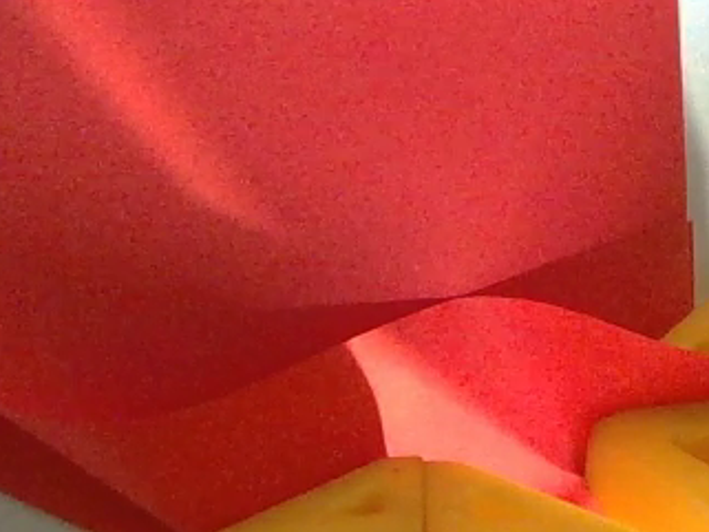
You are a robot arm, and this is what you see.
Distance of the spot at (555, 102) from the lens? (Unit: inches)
Somewhere near 4.2 in.
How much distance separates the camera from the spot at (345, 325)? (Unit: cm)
Roughly 9.0 cm.
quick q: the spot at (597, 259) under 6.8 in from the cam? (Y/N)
Y
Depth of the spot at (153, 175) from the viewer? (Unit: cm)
I'd estimate 7.7 cm.
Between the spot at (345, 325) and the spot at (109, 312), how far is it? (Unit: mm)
It comes to 24 mm.
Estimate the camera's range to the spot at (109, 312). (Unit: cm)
Estimated at 7.7 cm.
